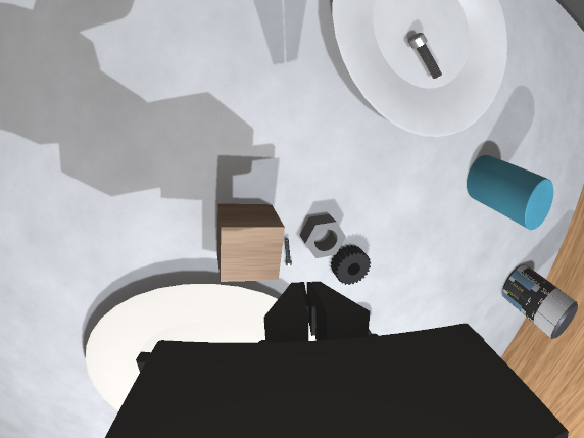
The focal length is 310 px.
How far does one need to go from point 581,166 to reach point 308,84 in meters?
0.51

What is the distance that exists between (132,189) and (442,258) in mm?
331

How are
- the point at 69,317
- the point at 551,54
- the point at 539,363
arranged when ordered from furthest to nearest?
the point at 539,363 → the point at 551,54 → the point at 69,317

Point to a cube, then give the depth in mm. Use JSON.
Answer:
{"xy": [248, 242], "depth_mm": 213}

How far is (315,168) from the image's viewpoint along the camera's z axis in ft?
0.83

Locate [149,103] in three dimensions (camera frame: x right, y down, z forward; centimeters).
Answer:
(-10.2, -8.2, 19.7)

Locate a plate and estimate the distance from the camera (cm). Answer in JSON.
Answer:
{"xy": [399, 67], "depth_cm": 23.0}

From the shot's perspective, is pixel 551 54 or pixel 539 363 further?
pixel 539 363

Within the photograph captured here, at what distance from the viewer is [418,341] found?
0.08 metres

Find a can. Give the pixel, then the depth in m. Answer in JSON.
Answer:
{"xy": [539, 300], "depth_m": 0.343}

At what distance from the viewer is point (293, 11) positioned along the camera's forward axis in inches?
7.71

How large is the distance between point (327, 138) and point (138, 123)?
5.74 inches

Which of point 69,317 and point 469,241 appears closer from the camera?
point 69,317

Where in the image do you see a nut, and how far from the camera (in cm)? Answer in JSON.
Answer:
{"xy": [329, 241], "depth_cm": 27.6}

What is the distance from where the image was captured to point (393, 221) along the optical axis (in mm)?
295

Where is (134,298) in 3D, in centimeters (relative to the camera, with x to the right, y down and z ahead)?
(-13.2, 6.6, 23.4)

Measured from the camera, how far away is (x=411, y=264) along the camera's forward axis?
12.90 inches

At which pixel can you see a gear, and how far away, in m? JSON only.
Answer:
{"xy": [346, 259], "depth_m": 0.279}

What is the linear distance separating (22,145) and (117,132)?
0.282 feet

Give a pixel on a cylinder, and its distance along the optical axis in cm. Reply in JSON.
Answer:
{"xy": [511, 190], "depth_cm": 24.4}

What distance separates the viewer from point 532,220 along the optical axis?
237 millimetres

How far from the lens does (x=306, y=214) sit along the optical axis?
26.7cm

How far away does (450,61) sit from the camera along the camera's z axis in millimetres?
238
